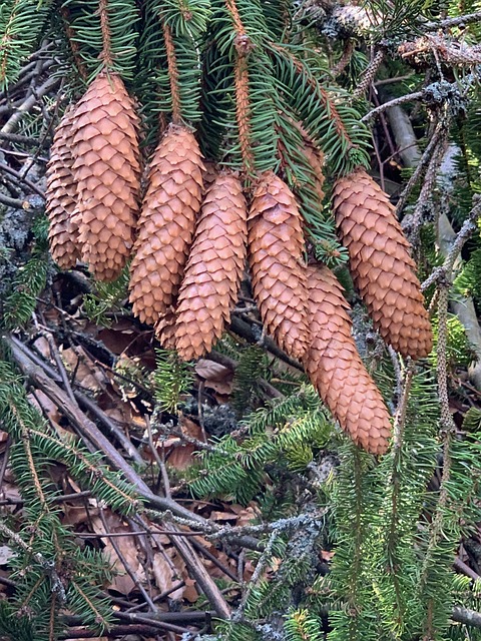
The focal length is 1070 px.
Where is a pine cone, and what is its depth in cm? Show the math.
Position in the image: (107, 175)
Edge pixels: (103, 73), (107, 279)
Size in the image = √((107 − 103)² + (279 − 73)²) = 206 px
Real size ≈ 12.7 cm
Depth = focal length × real size / size in the image = 1070 × 12.7 / 206 = 66.0 cm
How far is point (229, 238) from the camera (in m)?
0.662
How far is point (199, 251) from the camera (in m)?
0.656
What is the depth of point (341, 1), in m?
0.928
